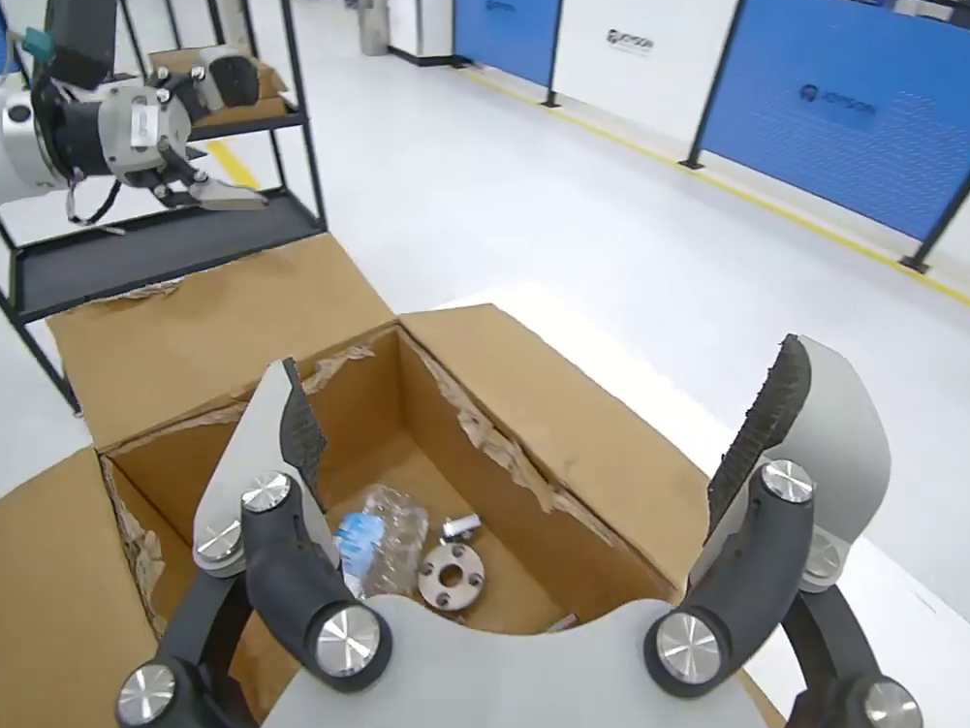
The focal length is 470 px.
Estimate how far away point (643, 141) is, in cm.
310.1
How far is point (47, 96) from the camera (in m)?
0.315
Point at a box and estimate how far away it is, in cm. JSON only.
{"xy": [462, 411], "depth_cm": 37.0}
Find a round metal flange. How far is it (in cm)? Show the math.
Location: (453, 564)
Endpoints: (422, 562), (480, 591)
Size in the image = √((480 − 422)² + (591 − 562)²) = 65 px
True size ≈ 5.6 cm
Distance = focal length × true size ÷ size in the image = 470 × 5.6 ÷ 65 = 40.5 cm
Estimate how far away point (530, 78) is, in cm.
357.5
